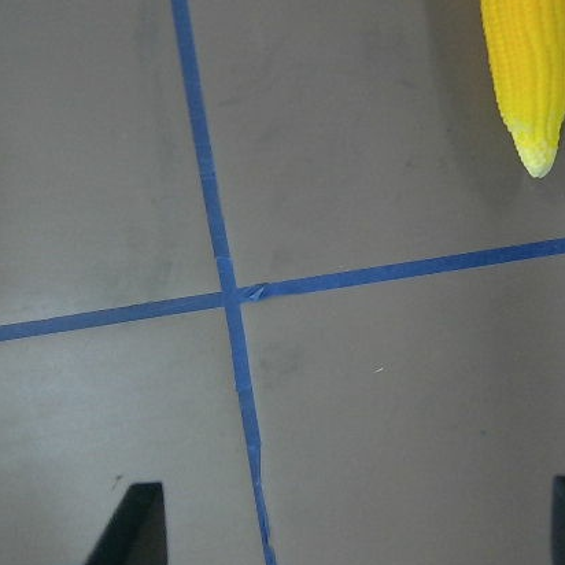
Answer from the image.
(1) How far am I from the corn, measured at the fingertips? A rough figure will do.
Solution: It's 28 cm.
